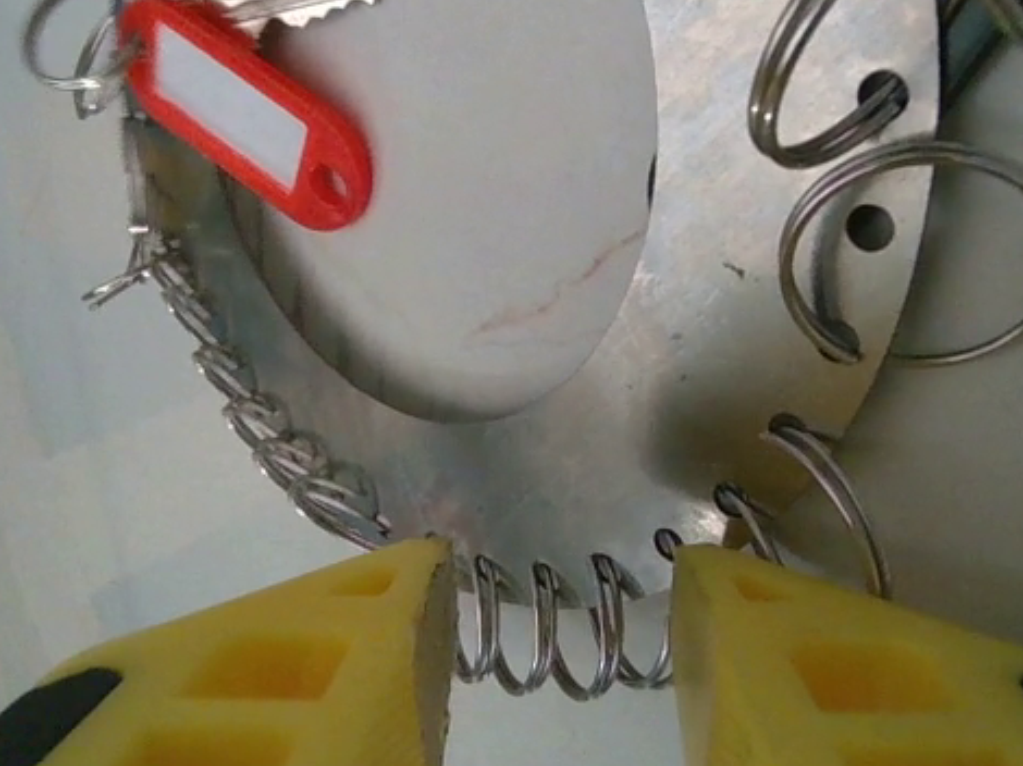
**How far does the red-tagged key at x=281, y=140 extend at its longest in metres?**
approx. 0.050 metres

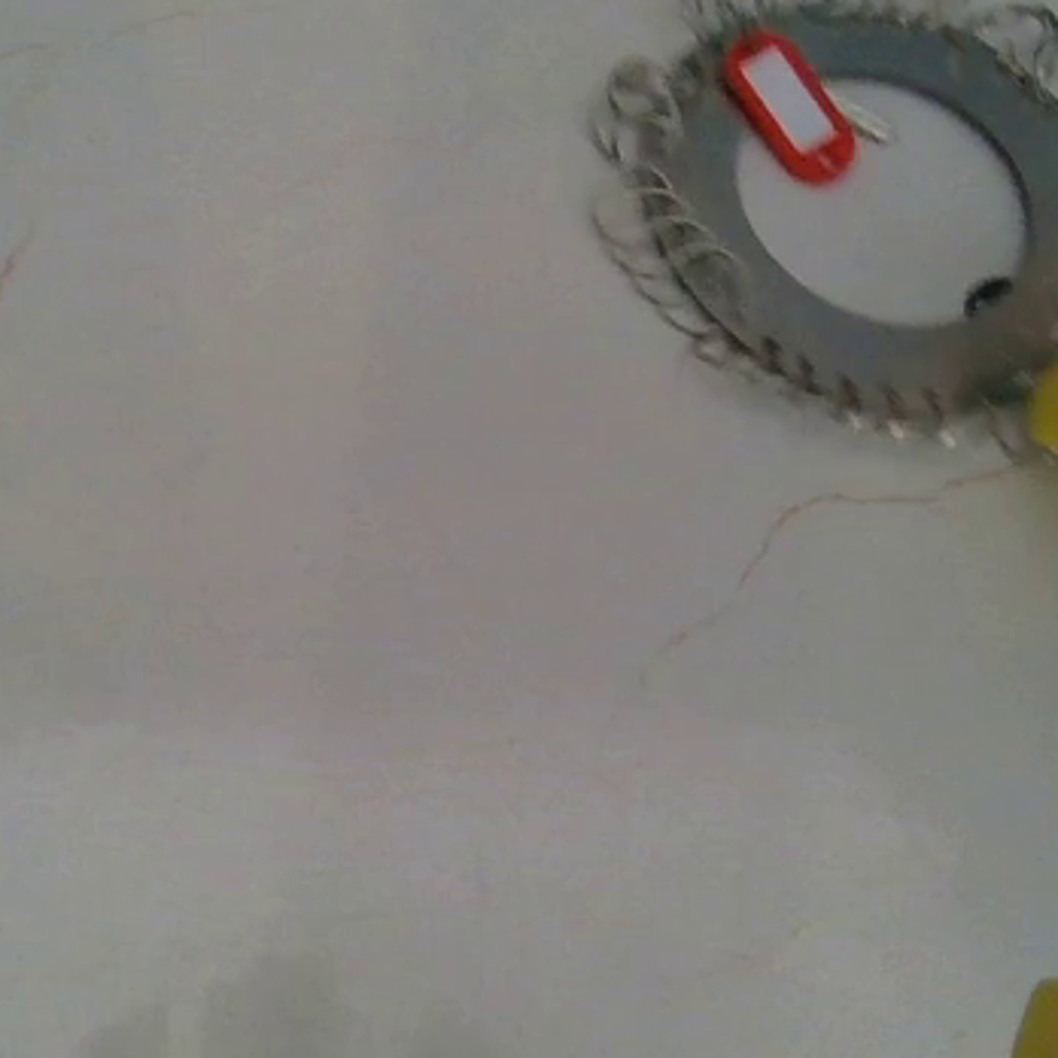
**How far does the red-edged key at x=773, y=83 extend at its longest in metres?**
approx. 0.051 metres

